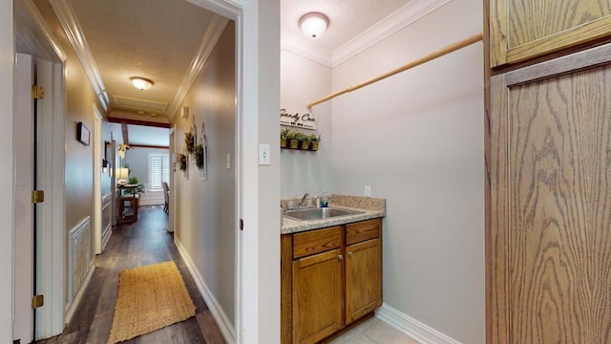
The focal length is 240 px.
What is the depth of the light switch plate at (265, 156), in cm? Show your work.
Opposite edges: (264, 143), (264, 165)
Real span ~ 11.2 cm
Apparent span = 165 - 143 = 22 px
Distance from the camera = focal length * real span / apparent span = 240 * 11.2 / 22 = 122.2 cm
